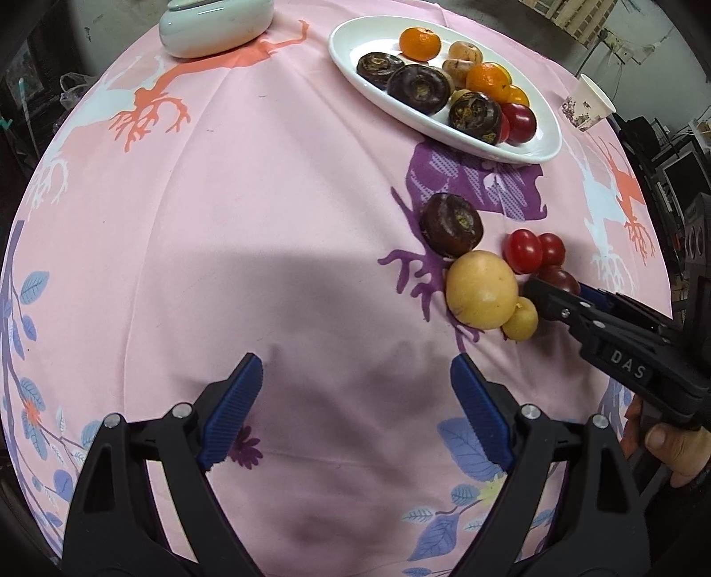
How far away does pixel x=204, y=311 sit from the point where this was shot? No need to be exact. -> Approximately 13 cm.
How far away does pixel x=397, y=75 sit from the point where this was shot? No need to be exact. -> Approximately 15 cm.
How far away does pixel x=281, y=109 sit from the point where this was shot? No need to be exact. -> Approximately 17 cm.
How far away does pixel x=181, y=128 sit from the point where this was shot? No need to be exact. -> Approximately 16 cm.
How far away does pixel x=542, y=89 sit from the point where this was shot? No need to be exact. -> Approximately 27 cm.
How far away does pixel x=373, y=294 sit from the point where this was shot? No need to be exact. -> Approximately 15 cm.
